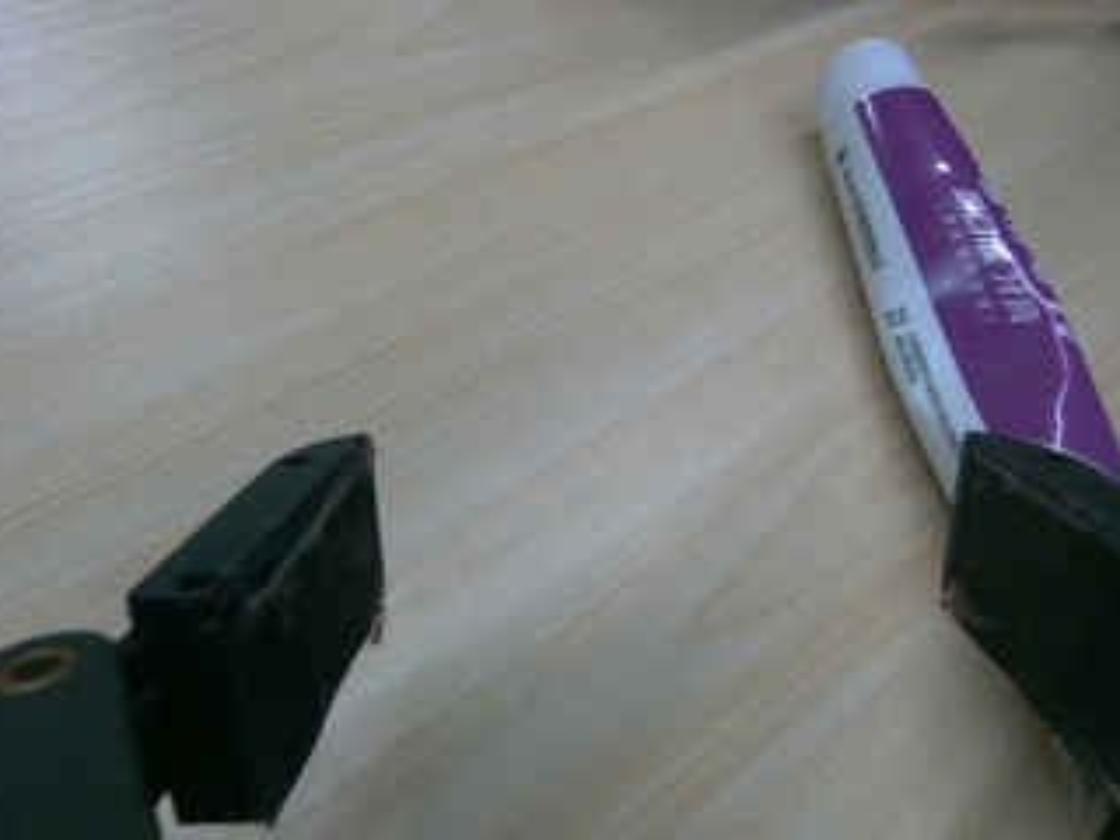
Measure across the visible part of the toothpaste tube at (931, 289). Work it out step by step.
Actual size ≈ 3.4 cm
Edge pixels: (877, 313), (1028, 248)
Apparent size = sqrt((1028 - 877)^2 + (313 - 248)^2) = 164 px
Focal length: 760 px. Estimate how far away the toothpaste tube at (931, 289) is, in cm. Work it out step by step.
Depth = focal length * actual size / apparent size = 760 * 3.4 / 164 = 15.8 cm
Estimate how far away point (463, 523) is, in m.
0.139
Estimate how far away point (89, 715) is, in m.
0.056
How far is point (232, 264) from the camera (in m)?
0.164
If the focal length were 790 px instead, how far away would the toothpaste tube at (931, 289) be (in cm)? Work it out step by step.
Depth = focal length * actual size / apparent size = 790 * 3.4 / 164 = 16.4 cm
